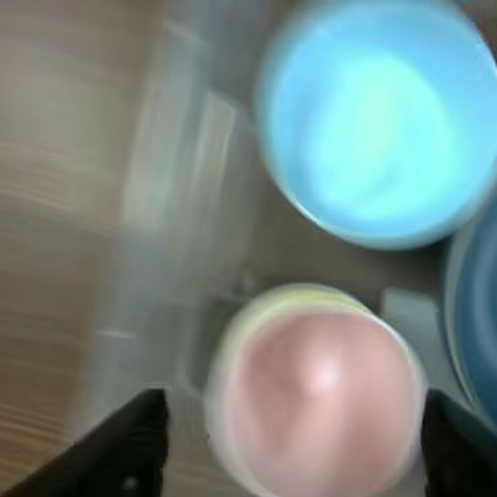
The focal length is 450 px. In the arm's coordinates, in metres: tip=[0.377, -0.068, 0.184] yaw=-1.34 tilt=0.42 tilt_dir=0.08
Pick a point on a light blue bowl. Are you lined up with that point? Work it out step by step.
Light blue bowl: at (382, 99)
Going straight down, the gripper lands at: (283, 339)
Offset right in the picture ≈ 0.060 m
Offset up in the picture ≈ 0.116 m
Picture right, in the arm's axes = (cos(yaw), sin(yaw)) = (cos(-1.34), sin(-1.34)) = (0.229, -0.973)
Picture up, in the arm's axes = (-sin(yaw), cos(yaw)) = (0.973, 0.229)
Move = offset right × picture right + offset up × picture up = 0.060 × (0.229, -0.973) + 0.116 × (0.973, 0.229) = (0.127, -0.032) m
Target = tip + move = (0.377, -0.068) + (0.127, -0.032) = (0.504, -0.100) m
Distance to move = √(0.127² + (-0.032)²) = 0.131 m
Lined up (within 0.02 m)? 0.131 ≥ 0.02, so no
